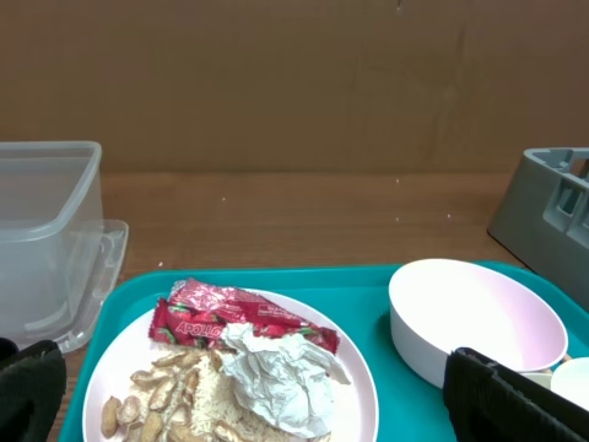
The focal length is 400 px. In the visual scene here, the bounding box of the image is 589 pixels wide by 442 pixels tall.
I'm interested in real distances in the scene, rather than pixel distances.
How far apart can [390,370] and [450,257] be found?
195 mm

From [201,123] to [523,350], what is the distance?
0.468 m

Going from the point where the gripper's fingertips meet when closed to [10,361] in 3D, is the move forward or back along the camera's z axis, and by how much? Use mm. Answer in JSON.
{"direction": "back", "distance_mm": 21}

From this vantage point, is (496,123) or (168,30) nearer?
(168,30)

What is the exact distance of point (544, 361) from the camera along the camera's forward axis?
0.286m

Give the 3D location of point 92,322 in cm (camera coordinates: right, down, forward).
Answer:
(-16.7, 8.4, 31.5)

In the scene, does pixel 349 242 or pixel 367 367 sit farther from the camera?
pixel 349 242

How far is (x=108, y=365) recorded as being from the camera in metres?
0.264

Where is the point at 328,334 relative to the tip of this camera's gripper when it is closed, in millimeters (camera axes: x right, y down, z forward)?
(33, 47, 191)

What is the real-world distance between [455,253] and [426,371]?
208mm

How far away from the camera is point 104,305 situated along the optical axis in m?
0.314

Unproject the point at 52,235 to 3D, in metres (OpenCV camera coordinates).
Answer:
(-0.161, 0.009, 0.250)

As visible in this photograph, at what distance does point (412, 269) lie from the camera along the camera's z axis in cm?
34.5

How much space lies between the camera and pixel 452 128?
0.640 meters

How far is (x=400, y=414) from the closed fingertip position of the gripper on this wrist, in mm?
222

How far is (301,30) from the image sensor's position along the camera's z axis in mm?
533

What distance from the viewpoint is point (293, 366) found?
238 millimetres

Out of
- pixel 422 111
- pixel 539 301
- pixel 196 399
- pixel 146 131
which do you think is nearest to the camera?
pixel 196 399

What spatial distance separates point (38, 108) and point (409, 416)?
0.579m

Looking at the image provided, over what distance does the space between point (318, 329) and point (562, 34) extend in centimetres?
58.5

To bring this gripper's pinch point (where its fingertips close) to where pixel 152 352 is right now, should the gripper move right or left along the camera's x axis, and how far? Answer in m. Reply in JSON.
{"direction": "left", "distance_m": 0.096}

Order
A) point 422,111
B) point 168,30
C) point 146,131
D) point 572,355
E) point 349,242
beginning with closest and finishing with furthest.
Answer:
point 572,355
point 349,242
point 168,30
point 146,131
point 422,111

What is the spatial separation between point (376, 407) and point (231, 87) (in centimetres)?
44.9

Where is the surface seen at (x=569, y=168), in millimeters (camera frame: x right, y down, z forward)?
(324, -62, 500)

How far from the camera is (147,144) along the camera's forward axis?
22.66 inches

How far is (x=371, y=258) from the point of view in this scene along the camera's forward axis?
17.40 inches

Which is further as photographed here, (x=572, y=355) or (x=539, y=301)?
(x=572, y=355)
